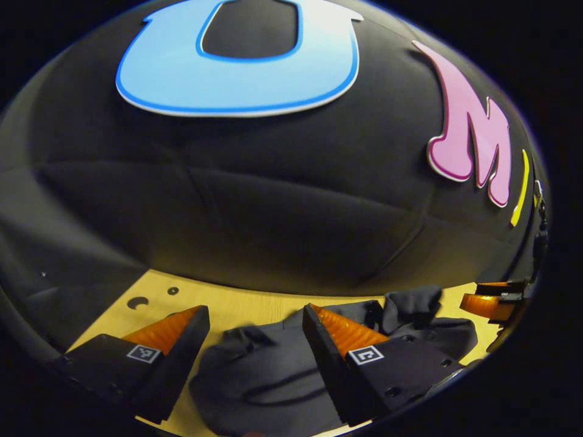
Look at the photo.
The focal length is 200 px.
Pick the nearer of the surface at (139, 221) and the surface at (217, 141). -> the surface at (217, 141)
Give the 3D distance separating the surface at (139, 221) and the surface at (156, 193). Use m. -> 0.076 m
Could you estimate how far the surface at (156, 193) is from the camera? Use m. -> 0.209 m
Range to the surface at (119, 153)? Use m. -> 0.168 m
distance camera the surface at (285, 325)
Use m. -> 0.275 m
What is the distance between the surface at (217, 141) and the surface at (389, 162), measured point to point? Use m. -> 0.193 m
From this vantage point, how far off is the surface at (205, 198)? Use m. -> 0.217 m
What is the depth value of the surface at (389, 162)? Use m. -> 0.199 m
